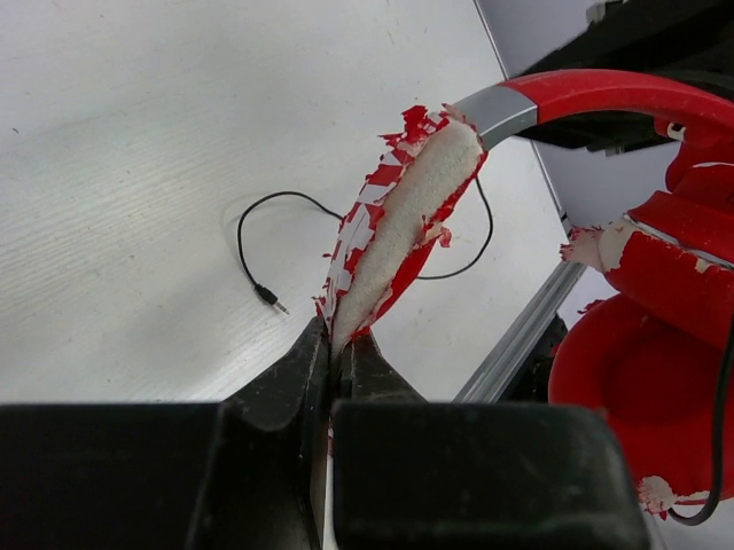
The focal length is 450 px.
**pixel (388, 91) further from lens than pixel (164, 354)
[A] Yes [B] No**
[A]

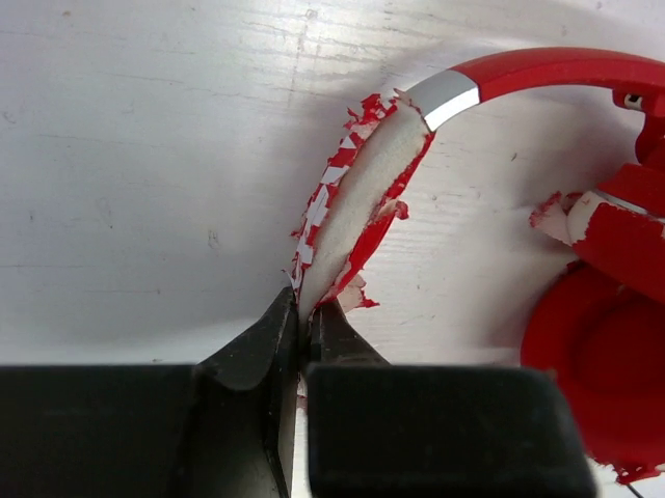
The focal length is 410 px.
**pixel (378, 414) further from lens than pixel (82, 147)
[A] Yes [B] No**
[B]

